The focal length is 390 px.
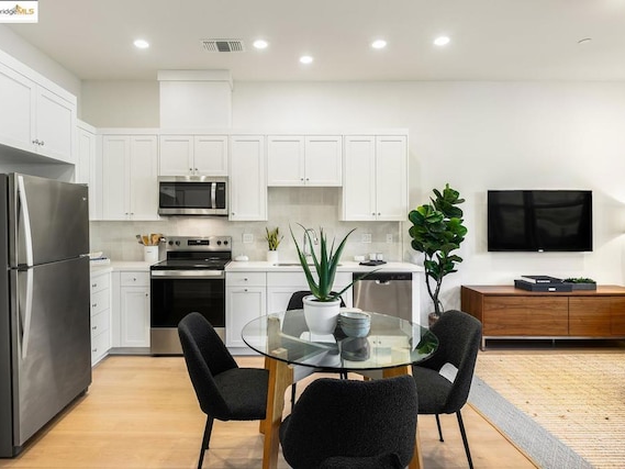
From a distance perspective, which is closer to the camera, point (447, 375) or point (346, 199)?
point (447, 375)

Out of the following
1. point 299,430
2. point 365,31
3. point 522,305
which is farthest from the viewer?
point 522,305

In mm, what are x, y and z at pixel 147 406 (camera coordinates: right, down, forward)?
(-1221, 1280, 2956)

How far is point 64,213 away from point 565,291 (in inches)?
181

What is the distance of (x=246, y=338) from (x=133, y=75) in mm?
3714

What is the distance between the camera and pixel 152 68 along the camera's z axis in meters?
4.25

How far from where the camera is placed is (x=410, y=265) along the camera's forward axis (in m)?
4.15

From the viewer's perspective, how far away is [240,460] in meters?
2.27

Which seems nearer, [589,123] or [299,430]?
[299,430]

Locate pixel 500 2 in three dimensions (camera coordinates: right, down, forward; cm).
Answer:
(142, -176, 296)

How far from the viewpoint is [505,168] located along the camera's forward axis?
182 inches

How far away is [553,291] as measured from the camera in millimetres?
4092

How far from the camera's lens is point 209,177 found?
13.8ft

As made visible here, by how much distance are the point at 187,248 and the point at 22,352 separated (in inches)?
89.2

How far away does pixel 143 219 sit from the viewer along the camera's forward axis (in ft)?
14.0

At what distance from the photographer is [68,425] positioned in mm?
2686

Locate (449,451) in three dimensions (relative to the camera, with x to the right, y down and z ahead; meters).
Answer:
(0.82, 1.30, 2.34)

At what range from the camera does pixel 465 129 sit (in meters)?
4.61

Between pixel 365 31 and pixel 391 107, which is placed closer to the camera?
pixel 365 31

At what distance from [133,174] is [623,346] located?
5.61 meters

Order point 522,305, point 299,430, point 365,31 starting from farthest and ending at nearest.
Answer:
point 522,305 → point 365,31 → point 299,430

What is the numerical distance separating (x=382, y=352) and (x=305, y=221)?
2.87m

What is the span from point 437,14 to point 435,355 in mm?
2619
